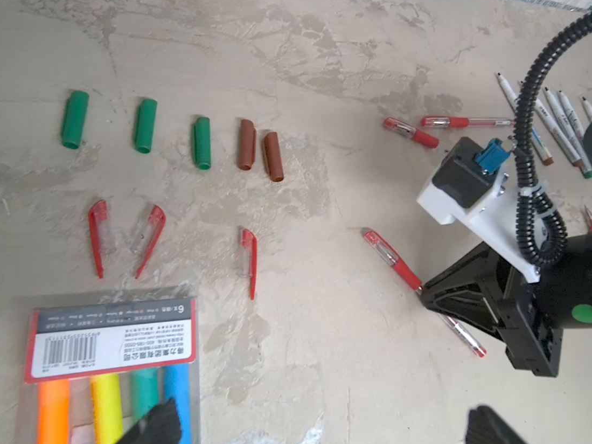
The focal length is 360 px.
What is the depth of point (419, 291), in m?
0.32
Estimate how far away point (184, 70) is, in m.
0.32
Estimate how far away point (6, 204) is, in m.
0.24
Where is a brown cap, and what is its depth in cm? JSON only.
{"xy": [247, 132], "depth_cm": 31.5}
